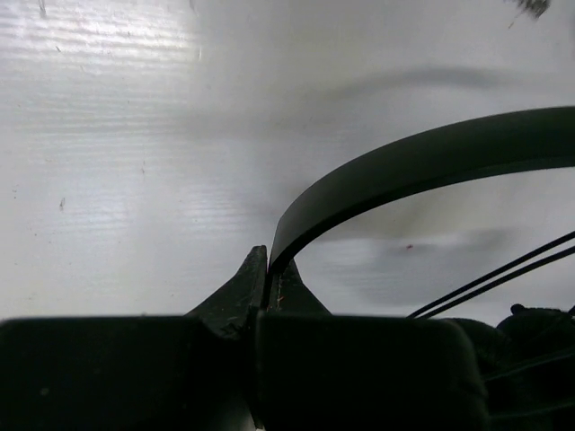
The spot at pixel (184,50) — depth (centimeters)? 17.1 cm
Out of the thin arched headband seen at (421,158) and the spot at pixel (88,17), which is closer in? the thin arched headband seen at (421,158)
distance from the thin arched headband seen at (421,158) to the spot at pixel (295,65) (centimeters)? 11.4 cm
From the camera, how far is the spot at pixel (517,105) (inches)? 8.4 in
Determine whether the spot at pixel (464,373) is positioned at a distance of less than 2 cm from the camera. no
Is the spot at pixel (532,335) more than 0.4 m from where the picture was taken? no
